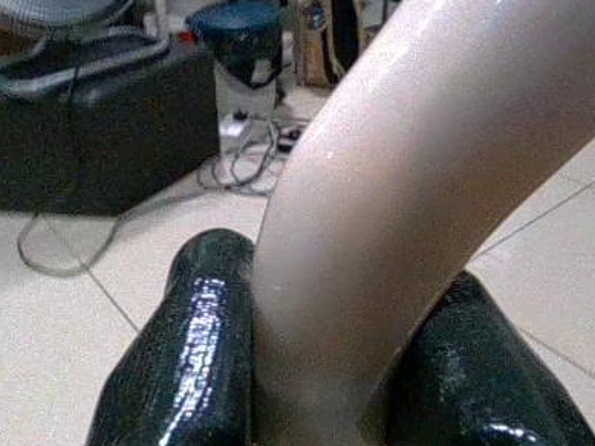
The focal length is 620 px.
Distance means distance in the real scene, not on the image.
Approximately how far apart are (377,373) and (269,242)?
0.064ft

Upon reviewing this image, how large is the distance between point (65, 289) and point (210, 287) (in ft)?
3.76

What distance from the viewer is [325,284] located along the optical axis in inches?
2.56

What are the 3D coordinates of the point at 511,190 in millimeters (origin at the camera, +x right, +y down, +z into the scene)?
(22, -3, 65)

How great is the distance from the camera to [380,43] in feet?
0.21

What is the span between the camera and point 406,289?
6.5 cm

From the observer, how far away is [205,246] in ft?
0.28

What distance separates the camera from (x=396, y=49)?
6.1cm

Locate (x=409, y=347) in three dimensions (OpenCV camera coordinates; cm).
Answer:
(1.3, 1.4, 7.2)

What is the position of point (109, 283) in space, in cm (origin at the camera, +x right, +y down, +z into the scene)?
(-35.3, 11.3, 114.9)

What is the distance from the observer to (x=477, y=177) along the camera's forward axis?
6.1 cm

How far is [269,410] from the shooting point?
0.248ft

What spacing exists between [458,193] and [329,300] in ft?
0.06

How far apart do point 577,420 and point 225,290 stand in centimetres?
4.0

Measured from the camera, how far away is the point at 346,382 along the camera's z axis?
7.1 centimetres

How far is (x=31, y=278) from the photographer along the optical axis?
45.49 inches
